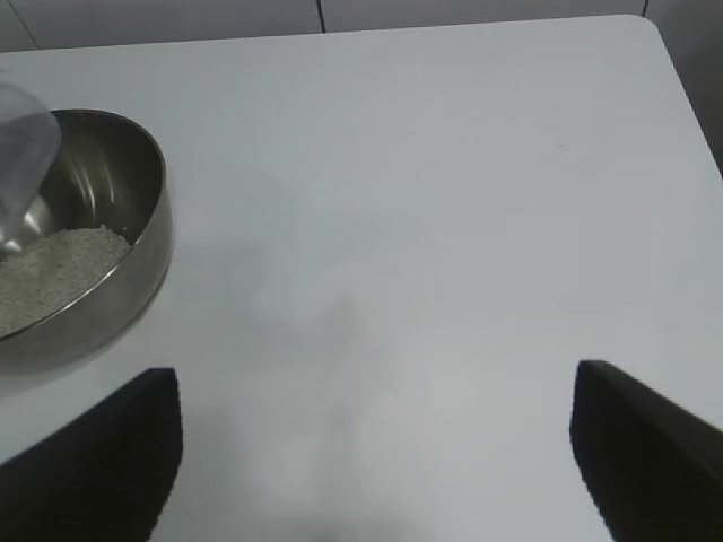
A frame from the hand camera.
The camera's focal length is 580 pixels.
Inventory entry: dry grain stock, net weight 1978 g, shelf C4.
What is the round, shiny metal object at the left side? A metal bowl
the rice container at (125, 260) vs the spot at (92, 256), which is further away spot at (92, 256)
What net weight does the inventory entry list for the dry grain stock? The entry lists a net weight of 1978 g.
Give the 3D distance separating the spot at (105, 221) and the rice container at (125, 260). In centimetres, please. Leave out the unit. 13.9
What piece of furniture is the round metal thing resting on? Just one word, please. Table
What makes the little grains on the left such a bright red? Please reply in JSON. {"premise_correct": false, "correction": "The grains are not bright red; they are a pale greyish white."}
